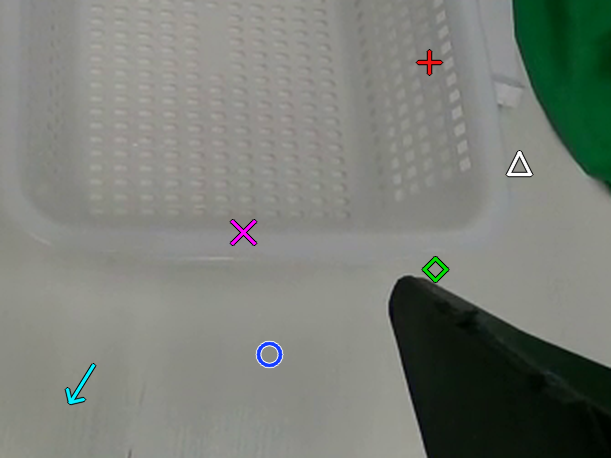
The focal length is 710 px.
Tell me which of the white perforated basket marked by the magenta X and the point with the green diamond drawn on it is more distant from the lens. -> point with the green diamond drawn on it
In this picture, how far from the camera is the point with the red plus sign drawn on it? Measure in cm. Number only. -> 44.0
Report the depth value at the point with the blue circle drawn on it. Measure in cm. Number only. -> 43.2
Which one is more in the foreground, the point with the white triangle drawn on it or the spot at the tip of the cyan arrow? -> spot at the tip of the cyan arrow
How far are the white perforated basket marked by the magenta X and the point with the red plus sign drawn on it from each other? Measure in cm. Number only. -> 17.5
